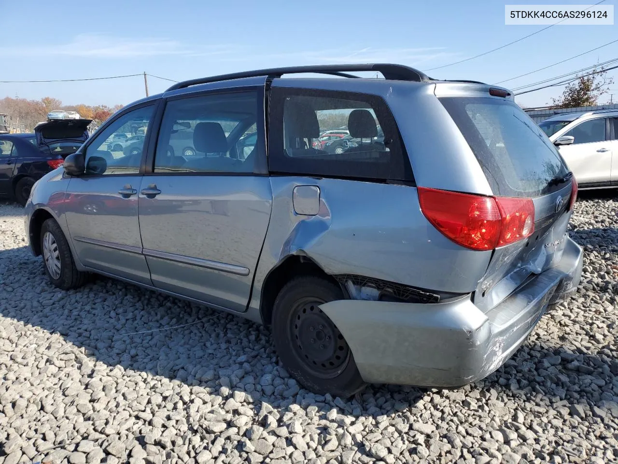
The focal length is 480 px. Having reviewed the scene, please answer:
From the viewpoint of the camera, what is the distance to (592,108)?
19422mm

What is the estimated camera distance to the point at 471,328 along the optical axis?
213cm

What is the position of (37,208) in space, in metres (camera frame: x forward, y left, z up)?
(4.63, 2.63, 0.23)

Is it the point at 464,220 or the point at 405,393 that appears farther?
the point at 405,393

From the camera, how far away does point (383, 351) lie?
235 centimetres

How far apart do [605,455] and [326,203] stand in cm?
178

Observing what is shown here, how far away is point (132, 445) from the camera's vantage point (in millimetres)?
2363

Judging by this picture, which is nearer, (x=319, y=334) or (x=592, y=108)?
(x=319, y=334)

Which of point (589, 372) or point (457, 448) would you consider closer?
point (457, 448)

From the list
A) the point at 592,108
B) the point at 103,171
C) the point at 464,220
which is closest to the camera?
the point at 464,220

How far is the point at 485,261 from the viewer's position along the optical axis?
2.15m

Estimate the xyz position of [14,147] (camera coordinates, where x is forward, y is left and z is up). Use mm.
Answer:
(10008, 6191, 1770)

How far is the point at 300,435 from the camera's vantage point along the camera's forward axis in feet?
7.86

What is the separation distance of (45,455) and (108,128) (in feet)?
8.88

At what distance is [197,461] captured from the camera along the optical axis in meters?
2.26

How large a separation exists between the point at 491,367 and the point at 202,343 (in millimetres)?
2028

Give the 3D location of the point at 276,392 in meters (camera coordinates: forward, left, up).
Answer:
(2.79, 0.19, -0.94)

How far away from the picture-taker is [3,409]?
2.69m

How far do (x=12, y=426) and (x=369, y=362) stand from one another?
1926 millimetres

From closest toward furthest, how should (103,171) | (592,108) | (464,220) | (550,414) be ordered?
(464,220)
(550,414)
(103,171)
(592,108)

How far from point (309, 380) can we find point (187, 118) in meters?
2.00

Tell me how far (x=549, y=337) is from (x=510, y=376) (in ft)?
2.25

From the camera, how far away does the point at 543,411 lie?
8.34 ft
